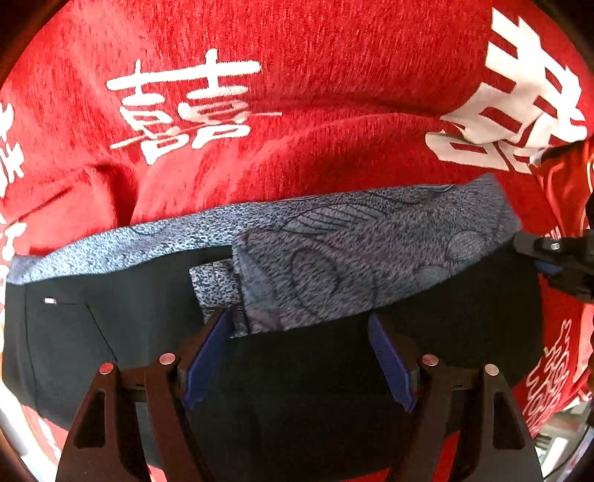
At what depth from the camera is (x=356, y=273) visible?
11.6cm

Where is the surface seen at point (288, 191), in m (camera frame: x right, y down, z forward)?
(-0.007, -0.046, 0.170)

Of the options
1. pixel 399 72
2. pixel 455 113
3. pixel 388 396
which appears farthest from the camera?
pixel 455 113

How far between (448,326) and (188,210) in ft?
0.684

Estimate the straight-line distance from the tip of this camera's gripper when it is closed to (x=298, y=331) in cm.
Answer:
1.6

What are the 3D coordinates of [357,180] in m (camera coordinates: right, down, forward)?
(0.049, -0.059, 0.178)

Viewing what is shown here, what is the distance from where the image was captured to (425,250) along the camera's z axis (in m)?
0.120

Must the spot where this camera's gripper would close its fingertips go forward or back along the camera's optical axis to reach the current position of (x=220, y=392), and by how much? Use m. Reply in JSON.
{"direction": "back", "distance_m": 0.021}

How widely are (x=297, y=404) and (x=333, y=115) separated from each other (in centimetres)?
25.0

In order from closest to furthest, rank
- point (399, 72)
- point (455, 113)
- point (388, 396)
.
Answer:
point (388, 396) → point (399, 72) → point (455, 113)

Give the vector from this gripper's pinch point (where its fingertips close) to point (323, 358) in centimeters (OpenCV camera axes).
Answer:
(1.4, 2.2, -1.8)

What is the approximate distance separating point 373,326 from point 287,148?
5.80 inches

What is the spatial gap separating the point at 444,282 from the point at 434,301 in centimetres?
1.4

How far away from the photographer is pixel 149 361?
11.9 cm

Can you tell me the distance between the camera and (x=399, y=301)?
11.5 centimetres

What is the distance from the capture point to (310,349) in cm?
11.4

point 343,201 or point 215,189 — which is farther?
point 215,189

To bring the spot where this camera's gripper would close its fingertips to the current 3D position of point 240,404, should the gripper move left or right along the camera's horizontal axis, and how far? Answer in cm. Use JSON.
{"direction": "left", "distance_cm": 3.2}

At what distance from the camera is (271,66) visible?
0.439 ft

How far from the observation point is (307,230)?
0.130 metres

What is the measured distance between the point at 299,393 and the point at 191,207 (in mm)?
160

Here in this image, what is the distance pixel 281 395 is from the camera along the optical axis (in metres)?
0.108

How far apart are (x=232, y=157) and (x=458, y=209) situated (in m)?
0.191

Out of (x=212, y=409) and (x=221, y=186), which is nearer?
(x=212, y=409)

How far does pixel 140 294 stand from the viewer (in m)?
0.132

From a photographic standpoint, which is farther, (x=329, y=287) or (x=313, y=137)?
(x=313, y=137)

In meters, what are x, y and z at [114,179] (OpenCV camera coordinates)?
(-0.215, -0.086, 0.196)
